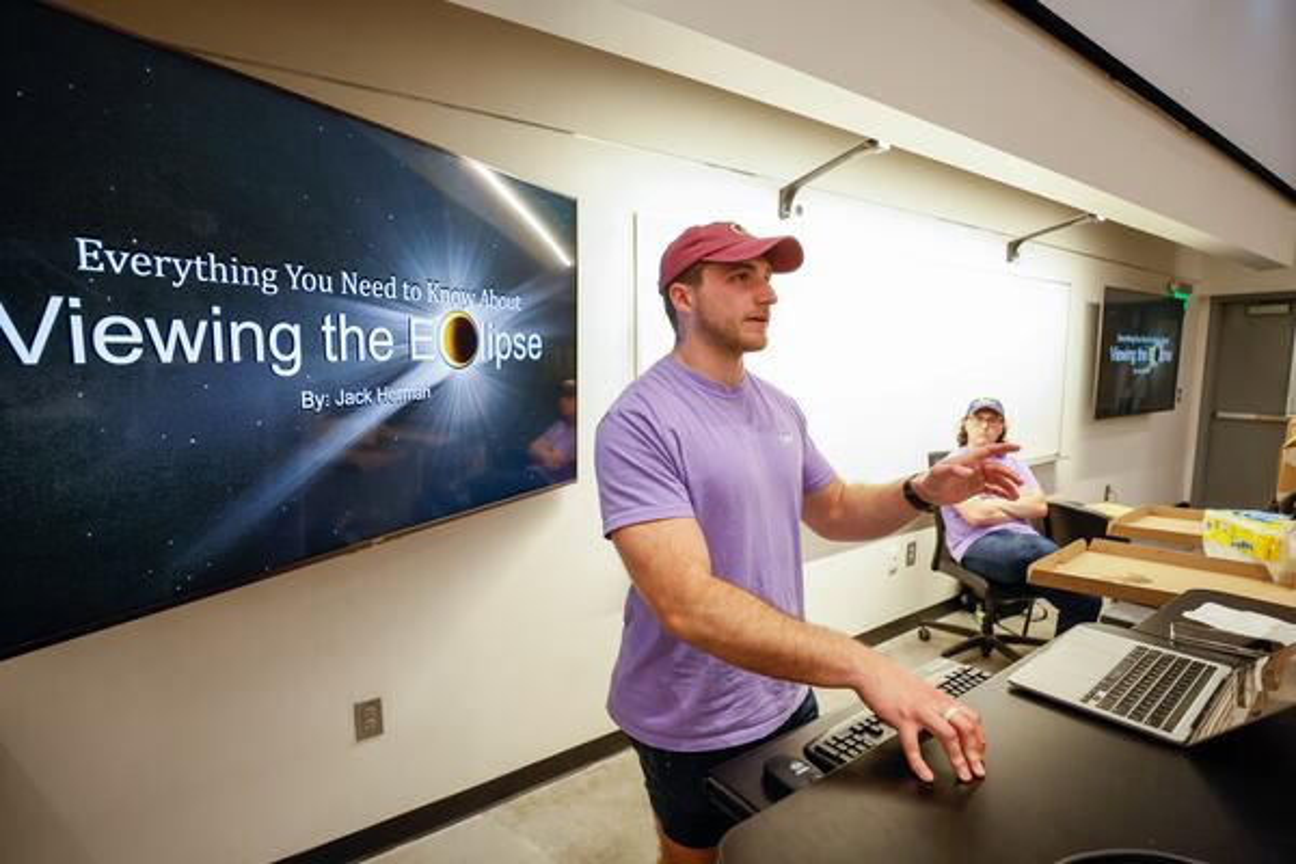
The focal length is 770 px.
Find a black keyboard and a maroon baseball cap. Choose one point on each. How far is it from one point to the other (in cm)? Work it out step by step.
Black keyboard: pixel (875, 729), depth ≈ 110.8 cm
Maroon baseball cap: pixel (726, 249), depth ≈ 146.3 cm
Difference in the image plane ≈ 80.0 cm
Depth difference = 146.3 − 110.8 = 35.5 cm
Straight-line distance = √(difference in the image plane² + depth difference²) = √(80.0² + 35.5²) = 87.5 cm
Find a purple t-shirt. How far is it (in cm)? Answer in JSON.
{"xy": [737, 521], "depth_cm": 138.4}
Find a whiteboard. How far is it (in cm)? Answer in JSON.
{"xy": [891, 333], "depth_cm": 328.7}
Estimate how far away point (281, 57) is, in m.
1.769
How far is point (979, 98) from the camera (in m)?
2.129
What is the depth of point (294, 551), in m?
1.520
